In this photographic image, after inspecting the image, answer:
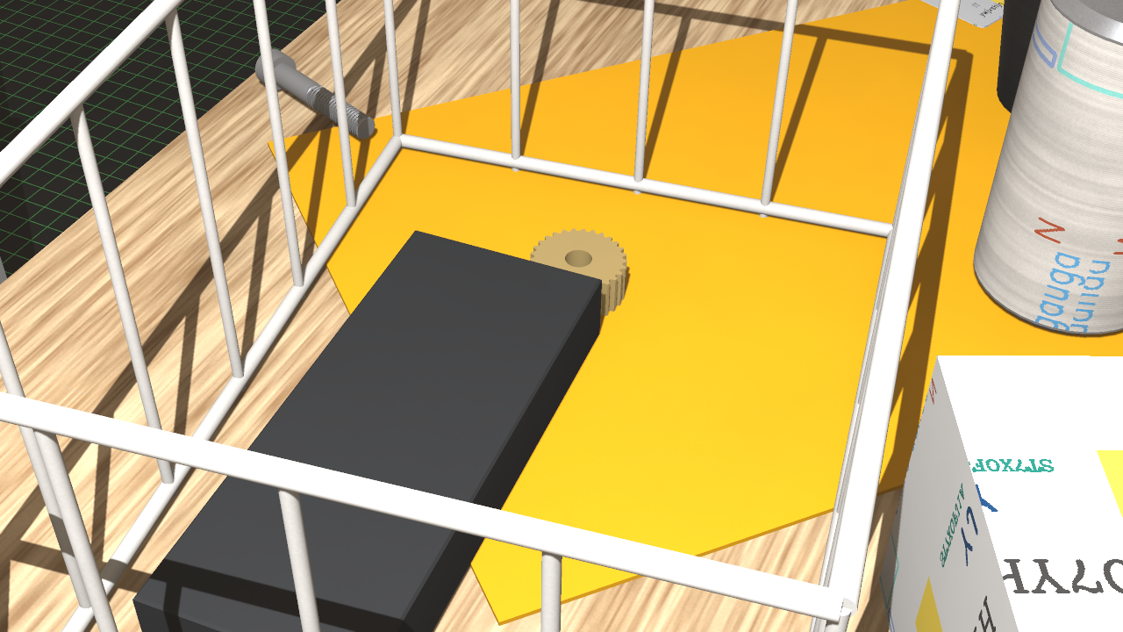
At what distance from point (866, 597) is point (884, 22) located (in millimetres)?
336

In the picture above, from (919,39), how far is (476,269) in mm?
280

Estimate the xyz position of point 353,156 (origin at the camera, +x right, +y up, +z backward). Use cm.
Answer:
(-8.5, 6.5, -58.6)

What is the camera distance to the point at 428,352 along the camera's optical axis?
1.514ft

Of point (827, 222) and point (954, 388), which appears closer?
point (954, 388)

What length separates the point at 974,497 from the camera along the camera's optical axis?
337 mm

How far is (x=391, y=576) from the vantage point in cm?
39.4

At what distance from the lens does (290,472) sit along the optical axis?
10.20 inches

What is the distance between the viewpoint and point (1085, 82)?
448 mm

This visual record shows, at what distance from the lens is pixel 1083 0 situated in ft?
1.459

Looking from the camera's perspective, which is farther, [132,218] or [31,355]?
[132,218]

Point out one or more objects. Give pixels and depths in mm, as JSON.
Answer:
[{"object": "bolt", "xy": [314, 94], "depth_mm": 599}]

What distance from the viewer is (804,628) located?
0.418 metres

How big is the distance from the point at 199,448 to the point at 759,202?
0.334 meters

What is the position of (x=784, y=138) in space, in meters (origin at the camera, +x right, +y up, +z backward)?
(0.093, 0.074, -0.600)

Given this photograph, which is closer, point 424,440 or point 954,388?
point 954,388

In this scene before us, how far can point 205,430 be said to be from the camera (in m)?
0.462

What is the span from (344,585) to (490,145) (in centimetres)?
24.9
